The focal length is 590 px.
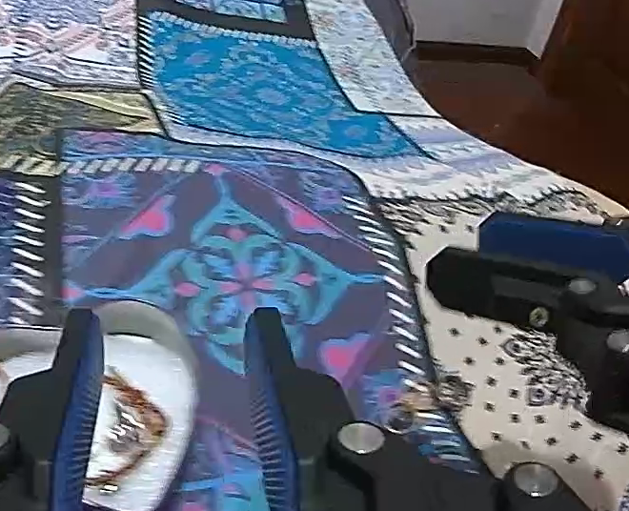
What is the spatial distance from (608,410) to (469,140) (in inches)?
20.95

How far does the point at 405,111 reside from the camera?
0.652 meters

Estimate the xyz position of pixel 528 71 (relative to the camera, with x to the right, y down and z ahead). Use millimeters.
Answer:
(919, -714, 2240)

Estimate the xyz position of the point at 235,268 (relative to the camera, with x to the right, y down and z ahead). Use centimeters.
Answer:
(-4.1, 0.7, 30.7)

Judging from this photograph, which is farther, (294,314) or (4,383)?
(294,314)

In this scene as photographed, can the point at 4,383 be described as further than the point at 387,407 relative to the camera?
No

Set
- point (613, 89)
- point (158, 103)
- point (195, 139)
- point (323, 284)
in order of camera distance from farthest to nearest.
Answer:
point (613, 89)
point (158, 103)
point (195, 139)
point (323, 284)

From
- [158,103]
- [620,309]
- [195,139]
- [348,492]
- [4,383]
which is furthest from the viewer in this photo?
[158,103]

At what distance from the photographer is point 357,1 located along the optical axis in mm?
778

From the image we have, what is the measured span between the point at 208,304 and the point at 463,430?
15.4cm

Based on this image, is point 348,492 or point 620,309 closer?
point 348,492

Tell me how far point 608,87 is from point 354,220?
191.7 centimetres

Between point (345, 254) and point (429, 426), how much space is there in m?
0.110

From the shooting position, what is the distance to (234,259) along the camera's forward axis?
31.0 centimetres

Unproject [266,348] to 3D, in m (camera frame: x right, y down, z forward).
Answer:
(-0.009, 0.017, 0.108)

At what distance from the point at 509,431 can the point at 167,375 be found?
19.8 centimetres

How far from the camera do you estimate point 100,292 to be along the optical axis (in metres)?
0.273

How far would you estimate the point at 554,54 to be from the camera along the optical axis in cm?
208.6

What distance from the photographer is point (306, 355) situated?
29.5 cm

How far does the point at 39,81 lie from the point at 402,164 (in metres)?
0.332

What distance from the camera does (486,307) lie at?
0.162 m

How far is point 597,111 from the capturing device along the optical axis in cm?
193.5

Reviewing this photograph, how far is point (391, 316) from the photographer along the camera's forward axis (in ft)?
1.084
